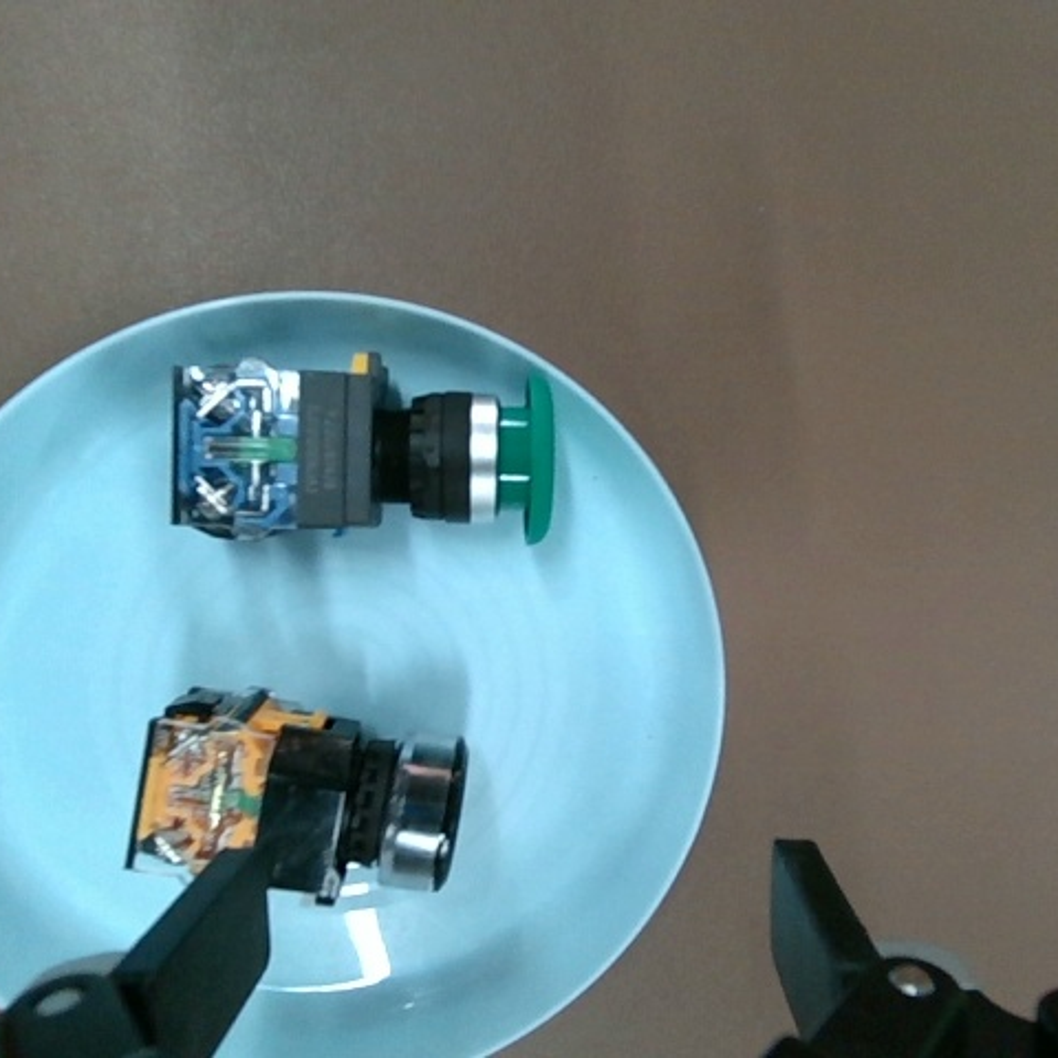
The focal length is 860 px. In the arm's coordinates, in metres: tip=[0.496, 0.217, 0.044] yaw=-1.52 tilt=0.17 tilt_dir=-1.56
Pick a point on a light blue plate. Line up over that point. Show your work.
Light blue plate: pixel (49, 611)
Going straight down, the gripper lands at: (502, 765)
Error right in the image ≈ -0.102 m
Error up in the image ≈ 0.045 m
Image right, in the arm's axes = (cos(yaw), sin(yaw)) = (cos(-1.52), sin(-1.52)) = (0.051, -0.999)
Image up, in the arm's axes = (-sin(yaw), cos(yaw)) = (0.999, 0.051)
Move = error right × image right + error up × image up = -0.102 × (0.051, -0.999) + 0.045 × (0.999, 0.051) = (0.040, 0.104) m
New position = tip + move = (0.496, 0.217) + (0.040, 0.104) = (0.536, 0.321) m
Length of the move = √(0.040² + 0.104²) = 0.111 m
Lined up already (within 0.02 m)? 0.111 ≥ 0.02, so no
